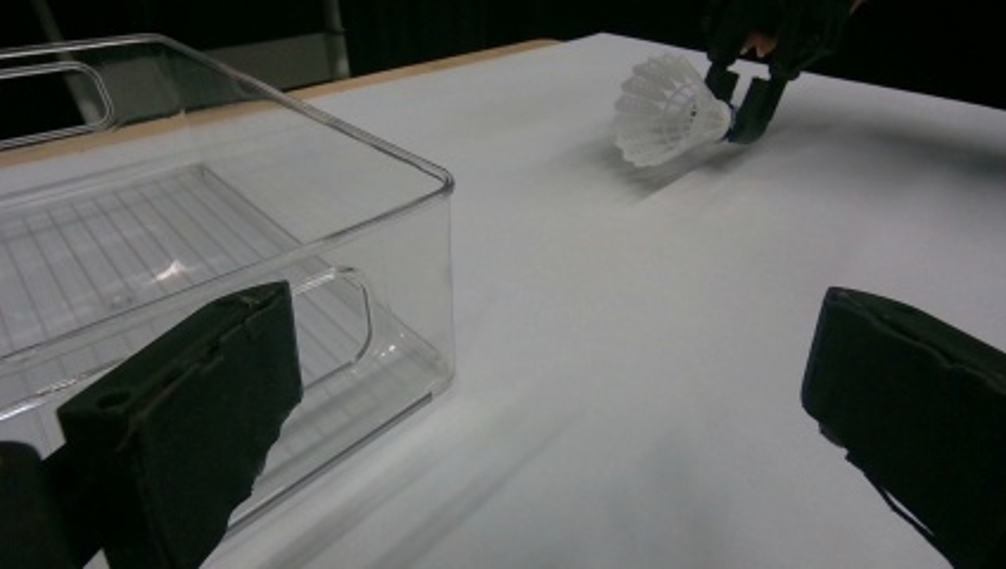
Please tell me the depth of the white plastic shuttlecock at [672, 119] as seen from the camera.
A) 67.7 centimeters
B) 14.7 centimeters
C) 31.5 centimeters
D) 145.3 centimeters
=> C)
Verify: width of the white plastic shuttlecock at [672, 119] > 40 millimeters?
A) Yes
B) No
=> A)
